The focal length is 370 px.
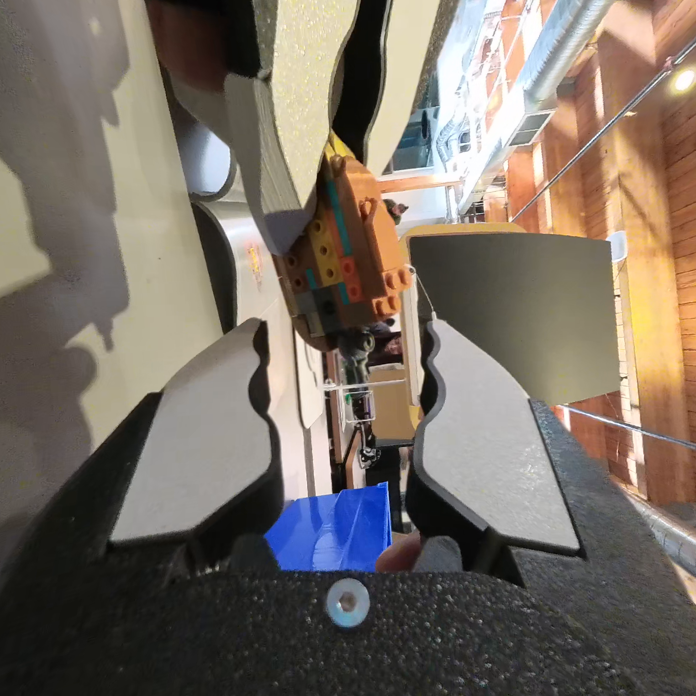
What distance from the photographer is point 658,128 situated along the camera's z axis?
3.148 meters

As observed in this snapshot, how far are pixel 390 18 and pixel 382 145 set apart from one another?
3.5cm

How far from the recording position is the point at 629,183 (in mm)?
3193

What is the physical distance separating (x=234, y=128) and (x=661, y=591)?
134mm

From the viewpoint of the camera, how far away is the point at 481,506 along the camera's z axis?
0.067 metres

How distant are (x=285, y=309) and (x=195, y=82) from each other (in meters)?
0.330

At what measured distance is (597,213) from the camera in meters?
4.134

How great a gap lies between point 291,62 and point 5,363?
0.116 meters

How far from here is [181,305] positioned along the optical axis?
0.206 meters

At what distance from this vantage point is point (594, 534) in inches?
2.50

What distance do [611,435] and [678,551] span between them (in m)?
1.993

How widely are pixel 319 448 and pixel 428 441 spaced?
1.679 feet

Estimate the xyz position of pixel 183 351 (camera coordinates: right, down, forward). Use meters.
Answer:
(-0.091, 0.002, 0.204)

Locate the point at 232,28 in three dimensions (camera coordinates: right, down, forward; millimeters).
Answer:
(-26, -73, 83)

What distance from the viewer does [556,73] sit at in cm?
336.7

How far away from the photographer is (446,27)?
128 millimetres

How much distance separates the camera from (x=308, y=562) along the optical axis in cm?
21.8

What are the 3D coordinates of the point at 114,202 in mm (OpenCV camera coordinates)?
(-101, -63, 159)
